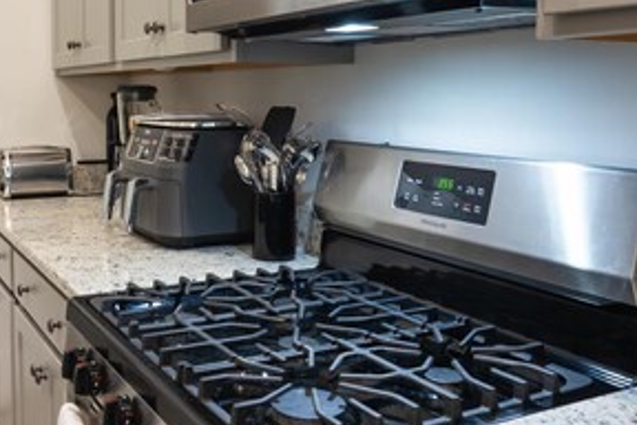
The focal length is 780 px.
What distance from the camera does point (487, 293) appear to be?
1344 mm

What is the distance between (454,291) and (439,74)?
41 centimetres

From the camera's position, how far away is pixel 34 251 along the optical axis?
181cm

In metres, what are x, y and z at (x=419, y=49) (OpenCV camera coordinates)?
(0.19, -0.32, 1.57)

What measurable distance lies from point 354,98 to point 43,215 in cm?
115

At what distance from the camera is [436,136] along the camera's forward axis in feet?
5.06

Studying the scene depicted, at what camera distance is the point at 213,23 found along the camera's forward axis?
59.0 inches

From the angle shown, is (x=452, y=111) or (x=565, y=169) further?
(x=452, y=111)

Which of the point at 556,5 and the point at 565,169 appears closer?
the point at 556,5

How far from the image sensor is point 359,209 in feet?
5.27

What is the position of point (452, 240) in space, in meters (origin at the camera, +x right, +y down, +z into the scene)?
(0.22, 0.04, 1.38)

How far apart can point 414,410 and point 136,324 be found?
1.69ft

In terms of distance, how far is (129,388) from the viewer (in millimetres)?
1154

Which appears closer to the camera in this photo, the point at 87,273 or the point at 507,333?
the point at 507,333

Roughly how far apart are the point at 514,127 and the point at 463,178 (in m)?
0.12

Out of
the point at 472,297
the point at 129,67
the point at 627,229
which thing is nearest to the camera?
the point at 627,229

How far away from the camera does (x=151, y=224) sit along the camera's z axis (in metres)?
1.94

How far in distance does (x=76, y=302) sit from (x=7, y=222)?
95 cm

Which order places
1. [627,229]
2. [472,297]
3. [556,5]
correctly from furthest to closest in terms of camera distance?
1. [472,297]
2. [627,229]
3. [556,5]

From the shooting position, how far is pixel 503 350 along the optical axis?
121 cm

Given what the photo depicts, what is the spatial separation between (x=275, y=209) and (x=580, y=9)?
968 mm

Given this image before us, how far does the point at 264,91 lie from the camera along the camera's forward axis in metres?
2.16

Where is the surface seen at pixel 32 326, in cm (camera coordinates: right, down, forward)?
(-69, 28, 183)
